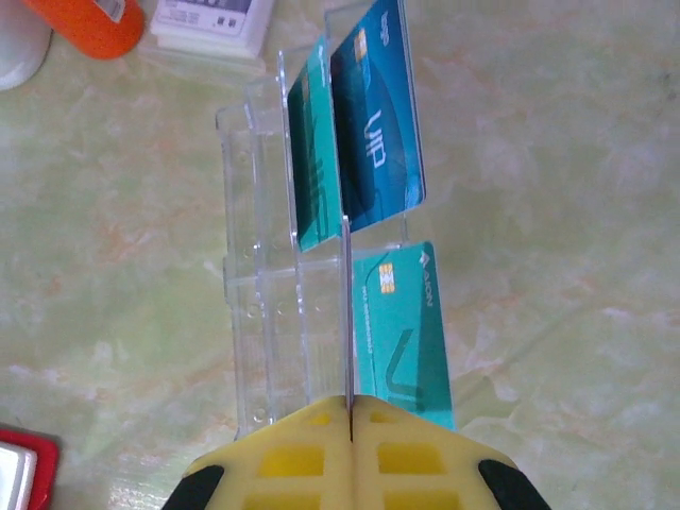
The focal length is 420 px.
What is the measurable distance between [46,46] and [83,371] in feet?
0.743

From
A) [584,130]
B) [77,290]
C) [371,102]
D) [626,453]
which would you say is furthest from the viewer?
[77,290]

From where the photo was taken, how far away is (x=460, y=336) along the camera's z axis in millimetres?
242

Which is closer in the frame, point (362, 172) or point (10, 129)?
point (362, 172)

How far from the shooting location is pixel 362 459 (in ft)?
0.213

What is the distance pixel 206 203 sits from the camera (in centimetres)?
26.7

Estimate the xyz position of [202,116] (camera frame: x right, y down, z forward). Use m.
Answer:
(-0.094, -0.093, 0.275)

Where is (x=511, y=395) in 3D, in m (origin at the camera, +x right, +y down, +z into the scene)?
(0.096, 0.080, 0.235)

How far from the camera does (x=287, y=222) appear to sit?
0.259 metres

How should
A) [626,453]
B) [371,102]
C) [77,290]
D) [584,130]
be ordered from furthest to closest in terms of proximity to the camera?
[77,290] > [584,130] > [626,453] > [371,102]

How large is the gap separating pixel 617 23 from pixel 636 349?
199 mm

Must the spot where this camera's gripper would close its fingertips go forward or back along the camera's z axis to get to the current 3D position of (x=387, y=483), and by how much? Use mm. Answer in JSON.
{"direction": "back", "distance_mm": 34}

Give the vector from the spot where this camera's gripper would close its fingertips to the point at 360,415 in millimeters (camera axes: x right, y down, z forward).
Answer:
(2, -5, -13)

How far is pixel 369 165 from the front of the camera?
16.4 centimetres

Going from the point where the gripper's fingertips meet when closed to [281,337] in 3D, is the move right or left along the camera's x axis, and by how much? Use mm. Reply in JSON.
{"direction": "left", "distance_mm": 39}

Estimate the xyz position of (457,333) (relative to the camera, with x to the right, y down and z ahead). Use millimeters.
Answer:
(67, 45, 242)

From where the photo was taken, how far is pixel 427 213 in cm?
25.2

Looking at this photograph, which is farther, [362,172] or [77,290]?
[77,290]

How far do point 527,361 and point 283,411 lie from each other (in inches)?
5.73

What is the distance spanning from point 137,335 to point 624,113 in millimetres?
331

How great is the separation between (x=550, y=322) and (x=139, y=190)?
270 millimetres

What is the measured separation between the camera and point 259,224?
261mm

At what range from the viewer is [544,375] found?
9.24 inches

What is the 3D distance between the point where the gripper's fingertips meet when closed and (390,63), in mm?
124

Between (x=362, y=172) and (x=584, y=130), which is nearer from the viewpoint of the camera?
(x=362, y=172)

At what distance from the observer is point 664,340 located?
23.1 centimetres

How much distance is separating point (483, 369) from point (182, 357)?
0.183 m
